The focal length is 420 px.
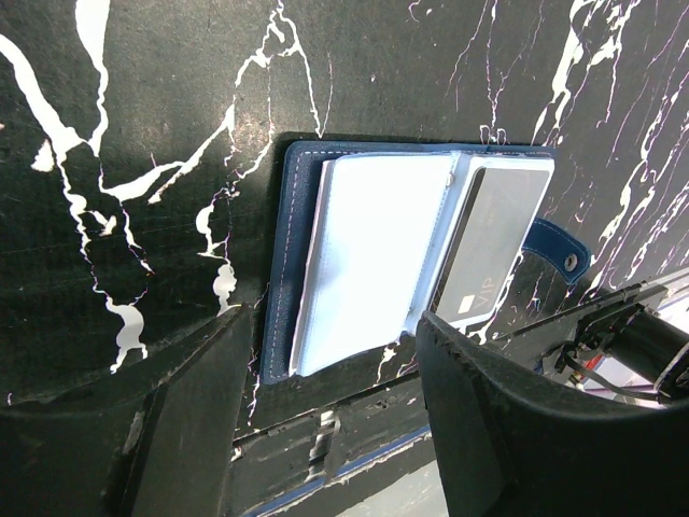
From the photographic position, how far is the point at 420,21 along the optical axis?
141 millimetres

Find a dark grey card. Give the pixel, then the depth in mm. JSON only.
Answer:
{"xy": [490, 243], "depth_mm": 210}

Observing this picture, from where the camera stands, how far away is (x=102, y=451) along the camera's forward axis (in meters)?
0.057

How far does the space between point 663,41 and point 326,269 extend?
0.238 m

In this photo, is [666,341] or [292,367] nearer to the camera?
[292,367]

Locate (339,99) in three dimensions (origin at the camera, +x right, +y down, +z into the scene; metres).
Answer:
(0.001, -0.053, 0.139)

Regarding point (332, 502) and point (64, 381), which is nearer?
point (64, 381)

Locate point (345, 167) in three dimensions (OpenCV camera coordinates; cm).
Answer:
(0.3, -3.1, 14.0)

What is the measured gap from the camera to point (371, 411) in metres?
0.263

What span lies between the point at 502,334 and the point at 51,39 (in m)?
0.305

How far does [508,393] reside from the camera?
75 mm

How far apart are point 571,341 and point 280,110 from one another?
1.318 feet

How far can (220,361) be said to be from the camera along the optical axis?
111 mm

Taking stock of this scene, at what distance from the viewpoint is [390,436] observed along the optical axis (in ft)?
0.972

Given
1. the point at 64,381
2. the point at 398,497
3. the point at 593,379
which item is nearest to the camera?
the point at 64,381

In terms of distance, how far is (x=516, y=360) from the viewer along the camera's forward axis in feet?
1.190

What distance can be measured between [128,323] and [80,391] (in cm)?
6.5

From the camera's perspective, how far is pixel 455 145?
0.583 ft
